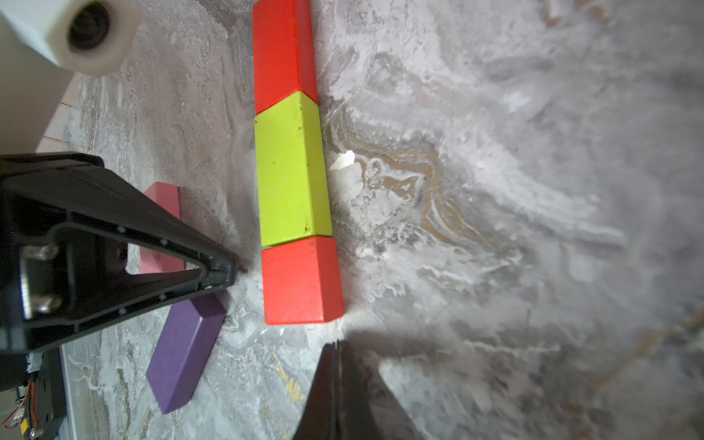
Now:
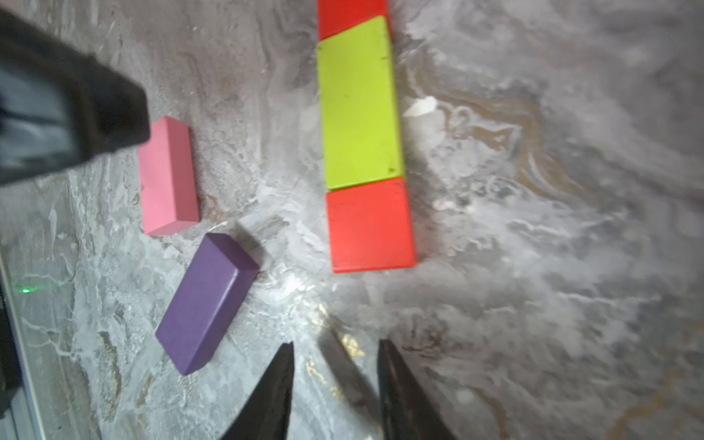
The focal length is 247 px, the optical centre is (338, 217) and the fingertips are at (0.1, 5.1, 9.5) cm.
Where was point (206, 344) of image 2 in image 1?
[182, 385]
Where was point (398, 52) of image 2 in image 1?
[324, 112]
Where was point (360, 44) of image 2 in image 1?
[283, 117]
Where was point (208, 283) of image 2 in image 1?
[181, 329]
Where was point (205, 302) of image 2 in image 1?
[179, 345]
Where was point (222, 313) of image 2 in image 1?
[192, 356]
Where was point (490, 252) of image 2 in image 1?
[404, 299]
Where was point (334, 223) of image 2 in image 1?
[267, 279]
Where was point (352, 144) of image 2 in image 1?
[278, 204]
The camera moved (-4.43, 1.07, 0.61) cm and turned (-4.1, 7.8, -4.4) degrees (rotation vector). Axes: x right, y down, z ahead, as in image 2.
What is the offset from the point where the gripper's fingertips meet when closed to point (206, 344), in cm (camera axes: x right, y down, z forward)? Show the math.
In image 1: (182, 385)
Lens distortion: small
Without the rotation = (182, 385) rotated by (4.1, -7.8, 4.4) degrees = (126, 362)
Shift in x = 126 - 206 = -80 px
Pixels from centre = 126 - 338 = -212 px
Depth = (focal length * move right - pixels from centre * move ahead) / shift = (247 * (-4.43) - (-212) * 0.61) / (-80) = (-1094.21 - (-129.32)) / (-80) = -964.89 / (-80) = 12.1 cm
Right of the camera ~ -6.5 cm
Down from the camera ~ 5.8 cm
From the fingertips = (right, down, depth) - fingertips = (-6.5, 5.8, 12.1) - (0.1, 5.1, 9.5) = (-6.6, 0.7, 2.6) cm
Would closing now pinch that exact spot? no
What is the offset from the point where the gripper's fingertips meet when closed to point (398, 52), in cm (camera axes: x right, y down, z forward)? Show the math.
In image 1: (324, 112)
Lens distortion: small
Without the rotation = (324, 112) rotated by (4.1, -7.8, 4.4) degrees = (298, 86)
Shift in x = 298 - 398 = -100 px
Pixels from centre = 298 - 338 = -40 px
Depth = (focal length * move right - pixels from centre * move ahead) / shift = (247 * (-4.43) - (-40) * 0.61) / (-100) = (-1094.21 - (-24.4)) / (-100) = -1069.81 / (-100) = 10.7 cm
Right of the camera ~ 2.6 cm
Down from the camera ~ -6.7 cm
From the fingertips = (right, down, depth) - fingertips = (2.6, -6.7, 10.7) - (0.1, 5.1, 9.5) = (2.5, -11.8, 1.2) cm
Would closing now pinch that exact spot? no
